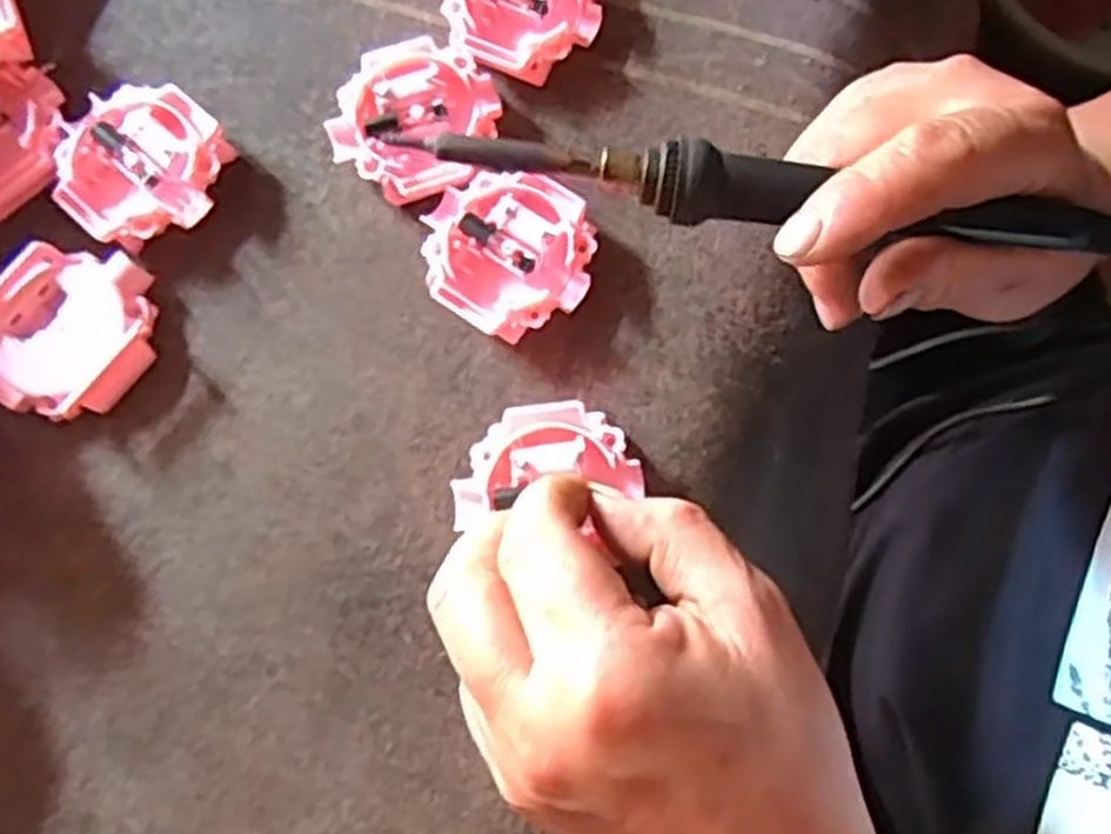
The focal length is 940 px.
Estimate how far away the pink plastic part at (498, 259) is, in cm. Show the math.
Endpoints: (420, 249), (597, 249)
Real size ≈ 5.7 cm
Size in the image = 597 - 420 = 177 px
Depth = focal length · real size / size in the image = 940 · 5.7 / 177 = 30.3 cm
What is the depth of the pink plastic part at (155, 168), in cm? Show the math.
Endpoints: (195, 102), (85, 231)
Real size ≈ 5.6 cm
Size in the image = √((195 - 85)² + (231 - 102)²) = 170 px
Depth = focal length · real size / size in the image = 940 · 5.6 / 170 = 31.0 cm
